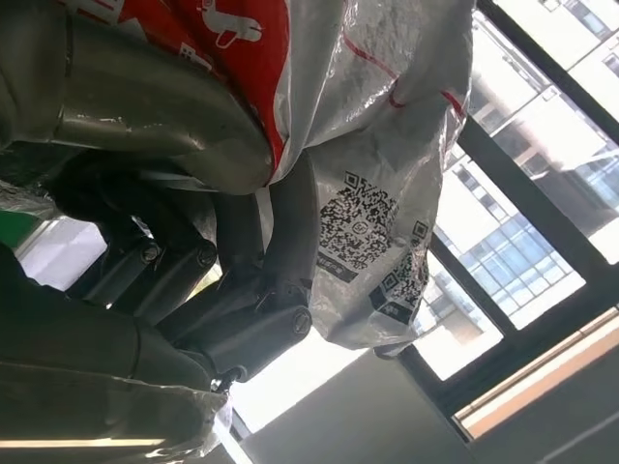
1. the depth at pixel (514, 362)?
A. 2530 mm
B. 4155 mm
A.
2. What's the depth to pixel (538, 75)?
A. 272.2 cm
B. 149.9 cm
A.
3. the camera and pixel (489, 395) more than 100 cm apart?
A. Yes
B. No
A.
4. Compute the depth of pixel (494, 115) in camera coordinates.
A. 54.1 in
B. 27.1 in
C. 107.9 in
C.
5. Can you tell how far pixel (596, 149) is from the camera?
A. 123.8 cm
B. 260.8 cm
B.
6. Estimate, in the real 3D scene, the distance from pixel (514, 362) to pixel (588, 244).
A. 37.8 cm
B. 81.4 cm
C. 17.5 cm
B.
